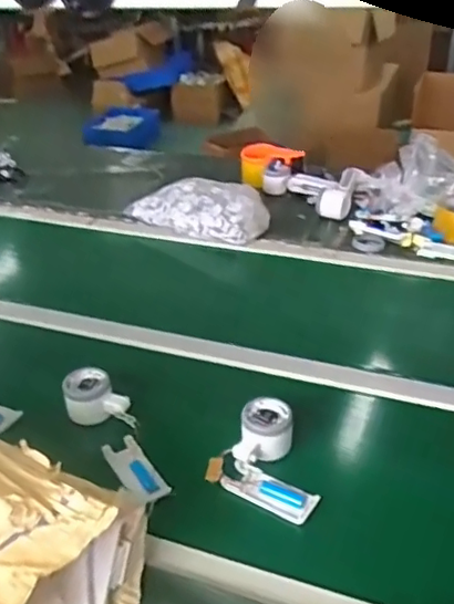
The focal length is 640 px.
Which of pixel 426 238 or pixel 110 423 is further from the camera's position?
pixel 426 238

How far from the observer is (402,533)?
954 millimetres

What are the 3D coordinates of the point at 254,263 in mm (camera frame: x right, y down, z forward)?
(54, -76, 1288)

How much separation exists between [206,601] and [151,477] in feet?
0.607

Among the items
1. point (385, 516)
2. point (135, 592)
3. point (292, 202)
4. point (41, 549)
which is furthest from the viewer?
point (292, 202)

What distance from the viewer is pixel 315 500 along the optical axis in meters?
0.691

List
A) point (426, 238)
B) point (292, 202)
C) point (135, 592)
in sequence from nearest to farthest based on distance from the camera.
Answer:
point (135, 592) → point (426, 238) → point (292, 202)

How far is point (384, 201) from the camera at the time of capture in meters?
1.400

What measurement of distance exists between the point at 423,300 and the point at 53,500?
0.905 metres

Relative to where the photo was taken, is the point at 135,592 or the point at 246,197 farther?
the point at 246,197

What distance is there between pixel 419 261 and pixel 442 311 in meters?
0.112

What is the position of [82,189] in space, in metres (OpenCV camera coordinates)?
(-0.413, -0.320, 1.845)

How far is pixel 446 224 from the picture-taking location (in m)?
1.251

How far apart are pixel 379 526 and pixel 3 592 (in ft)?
2.062

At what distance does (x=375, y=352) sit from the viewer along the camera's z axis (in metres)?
1.320

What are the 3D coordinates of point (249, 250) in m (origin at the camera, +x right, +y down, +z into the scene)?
(0.045, -0.101, 1.273)

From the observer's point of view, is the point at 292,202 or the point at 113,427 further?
the point at 292,202

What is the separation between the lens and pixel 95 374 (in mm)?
836

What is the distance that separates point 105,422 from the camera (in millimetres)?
857

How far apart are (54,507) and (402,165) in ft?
3.626

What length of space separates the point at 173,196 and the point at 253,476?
78.4 cm

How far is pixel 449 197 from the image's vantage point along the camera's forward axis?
4.361 feet

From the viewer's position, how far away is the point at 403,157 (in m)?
1.393
